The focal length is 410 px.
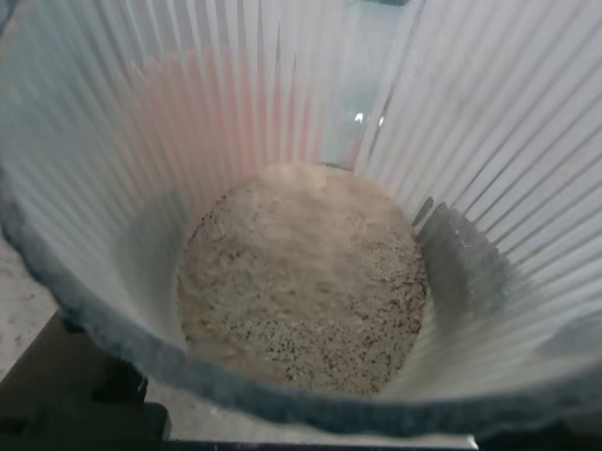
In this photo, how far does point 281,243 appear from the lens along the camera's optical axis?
0.150 m

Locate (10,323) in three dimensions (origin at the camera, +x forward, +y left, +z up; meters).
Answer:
(0.189, 0.145, -0.049)

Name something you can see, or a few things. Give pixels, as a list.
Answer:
- cup (116, 138)

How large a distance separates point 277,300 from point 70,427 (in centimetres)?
8.5

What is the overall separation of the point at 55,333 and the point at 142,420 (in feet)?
0.090

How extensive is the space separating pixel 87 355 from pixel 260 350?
69mm

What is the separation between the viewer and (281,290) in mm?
143

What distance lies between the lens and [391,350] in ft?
0.467

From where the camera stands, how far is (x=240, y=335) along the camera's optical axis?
0.137 meters

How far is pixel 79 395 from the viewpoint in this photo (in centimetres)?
6.8

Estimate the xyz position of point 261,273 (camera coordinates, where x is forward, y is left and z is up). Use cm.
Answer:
(14.5, 1.4, -1.7)

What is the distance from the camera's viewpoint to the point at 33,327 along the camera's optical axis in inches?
7.71

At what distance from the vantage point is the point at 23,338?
0.192m

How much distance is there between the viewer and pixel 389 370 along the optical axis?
0.459 feet
